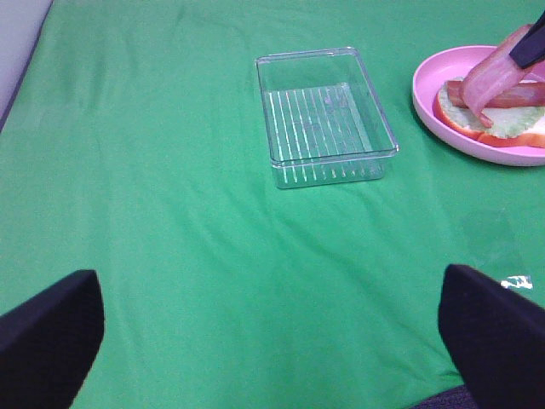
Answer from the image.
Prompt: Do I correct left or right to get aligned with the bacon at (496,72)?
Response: right

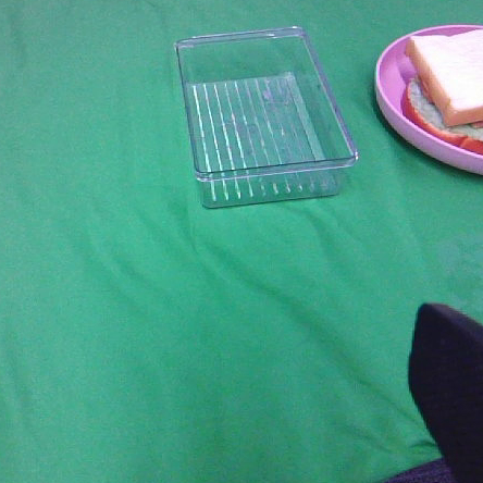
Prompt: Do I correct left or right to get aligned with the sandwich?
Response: right

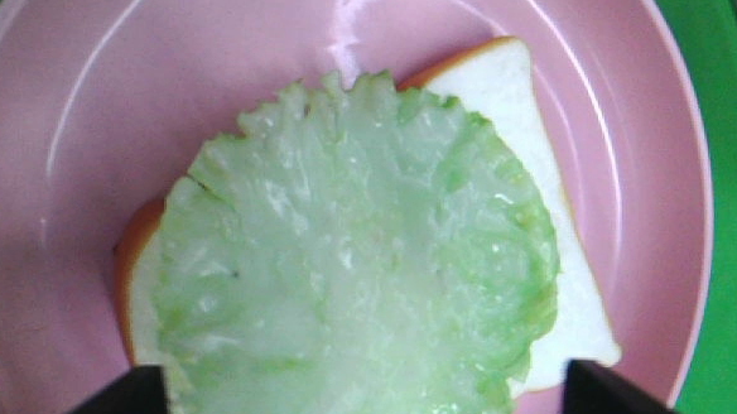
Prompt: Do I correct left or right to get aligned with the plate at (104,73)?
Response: left

